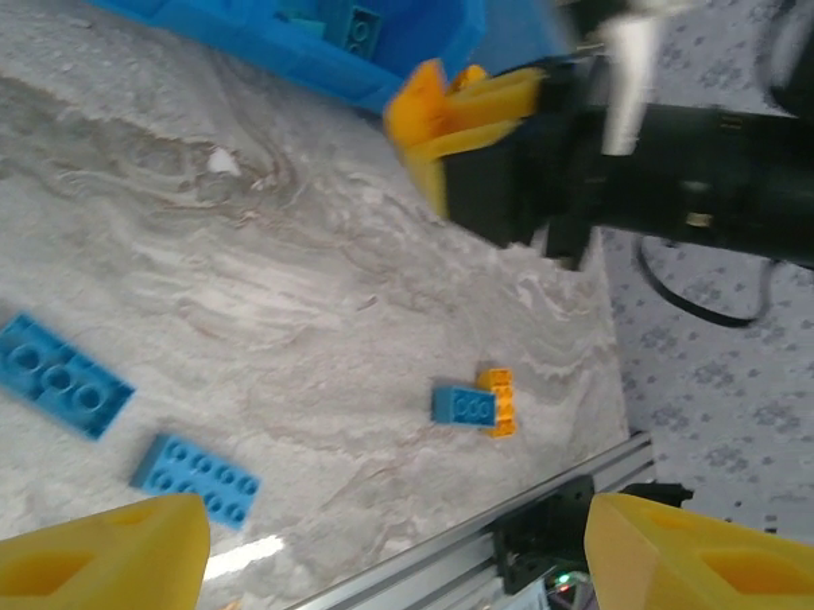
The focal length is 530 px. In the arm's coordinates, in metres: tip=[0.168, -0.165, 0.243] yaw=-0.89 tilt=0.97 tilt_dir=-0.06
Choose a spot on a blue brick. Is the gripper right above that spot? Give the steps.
Blue brick: at (27, 360)
Spot straight below the gripper: (62, 465)
Error right in the picture ≈ -0.024 m
Error up in the picture ≈ 0.049 m
Picture right, in the arm's axes = (cos(yaw), sin(yaw)) = (cos(-0.89), sin(-0.89)) = (0.629, -0.777)
Picture up, in the arm's axes = (-sin(yaw), cos(yaw)) = (0.777, 0.629)
Move = error right × picture right + error up × picture up = -0.024 × (0.629, -0.777) + 0.049 × (0.777, 0.629) = (0.023, 0.049) m
Target = tip + move = (0.168, -0.165) + (0.023, 0.049) = (0.191, -0.116) m
Length of the move = √(0.023² + 0.049²) = 0.054 m
Lined up (within 0.02 m)? 0.054 ≥ 0.02, so no
